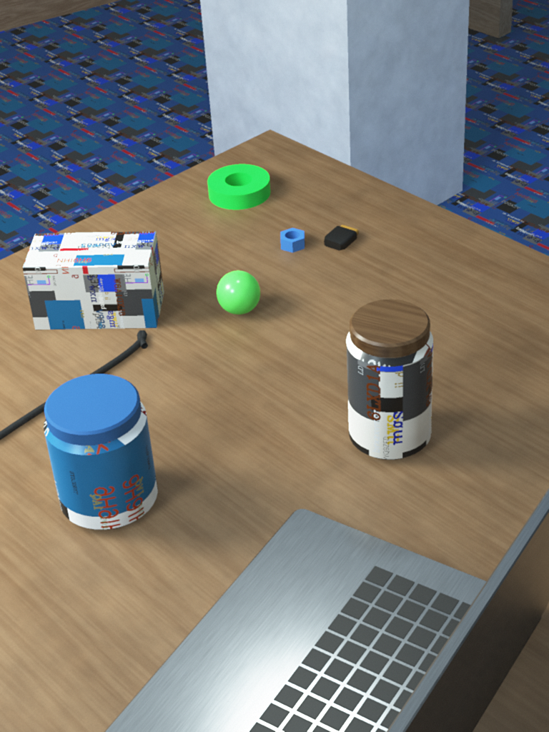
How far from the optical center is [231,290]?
1.30 m

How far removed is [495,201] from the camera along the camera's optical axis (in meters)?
2.85

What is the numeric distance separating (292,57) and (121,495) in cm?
165.6

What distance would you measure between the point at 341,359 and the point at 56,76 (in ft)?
7.96

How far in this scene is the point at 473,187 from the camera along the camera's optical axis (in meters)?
2.90

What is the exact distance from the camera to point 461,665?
74.7cm

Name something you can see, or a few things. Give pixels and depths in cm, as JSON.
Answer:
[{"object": "box", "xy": [94, 280], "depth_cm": 128.9}, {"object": "plug", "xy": [340, 237], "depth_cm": 141.6}]

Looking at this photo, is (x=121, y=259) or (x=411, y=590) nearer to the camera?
(x=411, y=590)

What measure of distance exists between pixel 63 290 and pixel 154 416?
0.585 feet

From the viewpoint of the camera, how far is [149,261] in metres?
1.28

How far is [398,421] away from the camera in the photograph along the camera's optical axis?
1.11 metres

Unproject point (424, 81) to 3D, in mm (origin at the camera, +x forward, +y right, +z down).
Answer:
(2627, 302, -571)

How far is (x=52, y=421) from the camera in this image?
41.04 inches

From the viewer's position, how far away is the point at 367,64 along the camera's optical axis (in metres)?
2.49

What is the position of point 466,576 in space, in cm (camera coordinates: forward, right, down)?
(101.7, 14.9, 16.3)

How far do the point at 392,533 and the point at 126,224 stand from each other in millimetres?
571

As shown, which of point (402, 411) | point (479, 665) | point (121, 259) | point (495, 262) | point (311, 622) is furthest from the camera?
point (495, 262)

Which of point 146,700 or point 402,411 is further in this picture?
point 402,411
